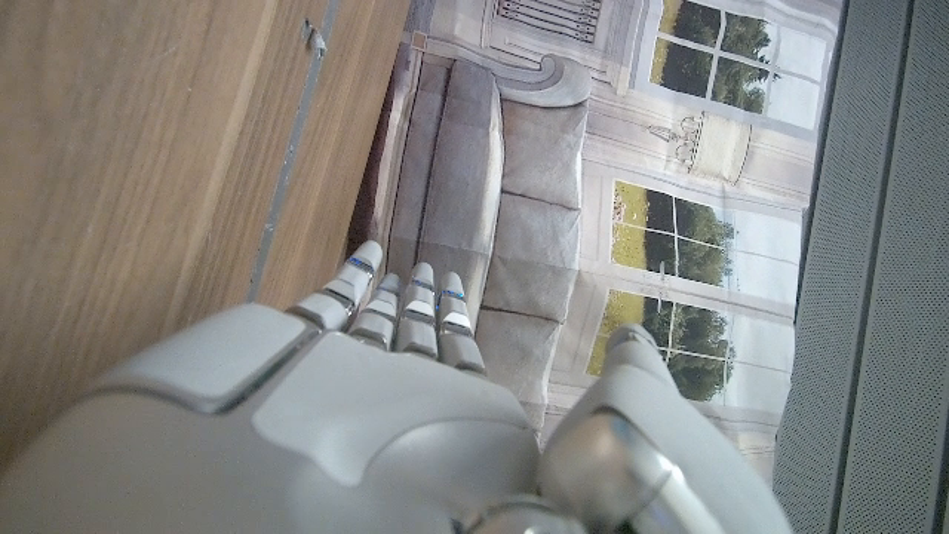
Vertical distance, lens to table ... 5.5 in
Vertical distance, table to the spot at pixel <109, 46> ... 0.0 in
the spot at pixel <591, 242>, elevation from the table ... 15.7 in
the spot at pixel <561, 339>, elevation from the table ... 15.6 in
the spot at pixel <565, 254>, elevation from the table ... 14.0 in
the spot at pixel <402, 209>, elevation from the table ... 3.0 in
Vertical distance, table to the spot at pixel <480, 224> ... 8.0 in
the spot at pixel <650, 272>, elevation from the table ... 20.4 in
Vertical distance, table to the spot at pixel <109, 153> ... 0.0 in
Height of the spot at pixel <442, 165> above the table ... 4.8 in
